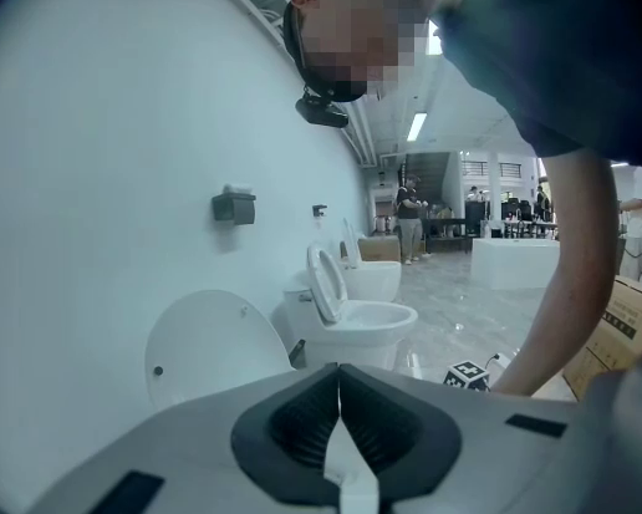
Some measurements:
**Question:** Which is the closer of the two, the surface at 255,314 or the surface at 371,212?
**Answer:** The surface at 255,314.

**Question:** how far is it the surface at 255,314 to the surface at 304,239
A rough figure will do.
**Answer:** Around 44 in.

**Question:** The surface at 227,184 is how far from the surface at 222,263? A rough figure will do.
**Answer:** Around 14 in.

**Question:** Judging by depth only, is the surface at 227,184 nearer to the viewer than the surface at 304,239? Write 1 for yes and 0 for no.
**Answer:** 1

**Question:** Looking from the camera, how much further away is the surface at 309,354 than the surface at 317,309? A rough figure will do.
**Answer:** Around 7 in.

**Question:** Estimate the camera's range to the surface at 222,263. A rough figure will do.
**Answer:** Around 31 in.

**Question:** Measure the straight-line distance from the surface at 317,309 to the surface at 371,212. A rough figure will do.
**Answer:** Around 150 in.

